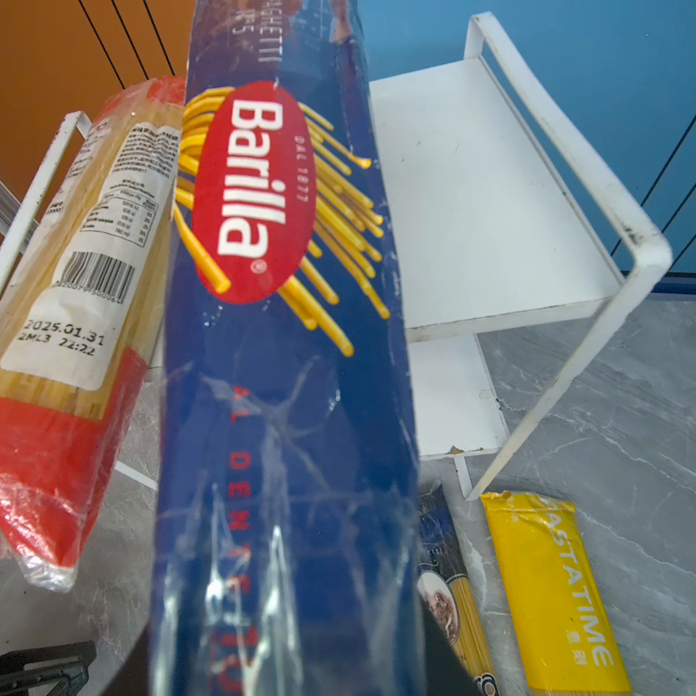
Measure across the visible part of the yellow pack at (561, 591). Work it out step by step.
Actual span ~ 7.8 cm
Endpoints: (509, 605), (596, 583)
Apparent span = sqrt((596 - 509)**2 + (605 - 583)**2) = 90 px
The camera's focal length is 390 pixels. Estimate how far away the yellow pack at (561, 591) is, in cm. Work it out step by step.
Depth = focal length * actual span / apparent span = 390 * 7.8 / 90 = 33.8 cm
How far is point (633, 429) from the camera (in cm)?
43.9
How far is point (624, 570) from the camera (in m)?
0.377
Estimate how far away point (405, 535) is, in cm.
5.9
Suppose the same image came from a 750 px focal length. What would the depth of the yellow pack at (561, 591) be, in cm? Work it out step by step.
Depth = focal length * actual span / apparent span = 750 * 7.8 / 90 = 65.0 cm
